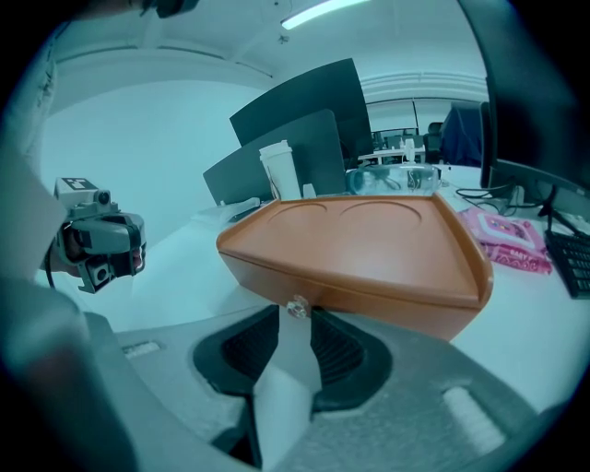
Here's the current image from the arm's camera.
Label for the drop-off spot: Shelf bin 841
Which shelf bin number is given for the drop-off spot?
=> 841
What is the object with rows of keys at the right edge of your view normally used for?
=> It is used for typing text and commands into a computer.
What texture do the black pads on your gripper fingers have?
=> Ridged, with parallel grooves
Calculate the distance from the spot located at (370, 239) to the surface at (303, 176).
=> around 38.7 cm
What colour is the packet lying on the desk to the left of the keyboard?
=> Pink and white
